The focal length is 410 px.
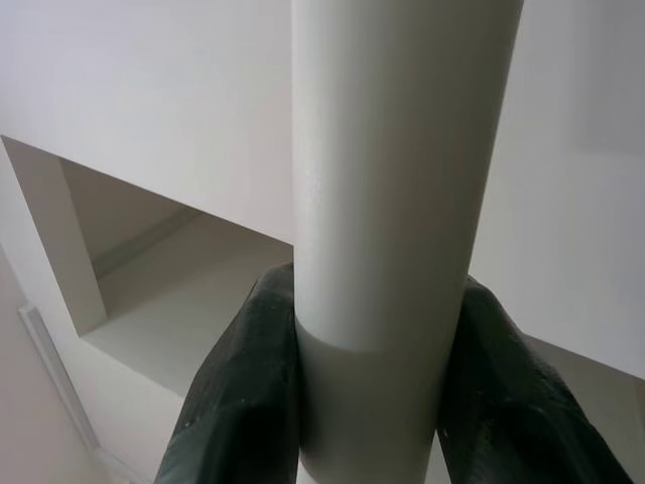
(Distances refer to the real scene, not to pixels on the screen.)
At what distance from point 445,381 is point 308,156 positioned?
0.04m

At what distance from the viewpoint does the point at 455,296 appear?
6.3 cm

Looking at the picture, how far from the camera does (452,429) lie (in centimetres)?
6.7

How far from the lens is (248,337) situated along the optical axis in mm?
64

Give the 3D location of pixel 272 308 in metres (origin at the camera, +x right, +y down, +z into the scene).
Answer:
(-0.009, 0.011, 0.069)

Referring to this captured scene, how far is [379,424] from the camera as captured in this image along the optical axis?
0.222ft

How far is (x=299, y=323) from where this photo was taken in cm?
6.7

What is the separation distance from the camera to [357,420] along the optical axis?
0.07 m

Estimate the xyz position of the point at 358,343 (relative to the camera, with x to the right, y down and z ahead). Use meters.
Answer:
(0.005, 0.015, 0.061)

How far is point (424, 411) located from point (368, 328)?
21 mm

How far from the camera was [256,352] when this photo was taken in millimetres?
61

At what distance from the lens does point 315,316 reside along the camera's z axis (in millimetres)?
63

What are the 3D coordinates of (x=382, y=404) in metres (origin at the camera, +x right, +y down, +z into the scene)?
(0.009, 0.026, 0.065)

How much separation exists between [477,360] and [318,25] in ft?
0.17

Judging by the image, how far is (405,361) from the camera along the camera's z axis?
0.06m

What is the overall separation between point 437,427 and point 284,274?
39 millimetres
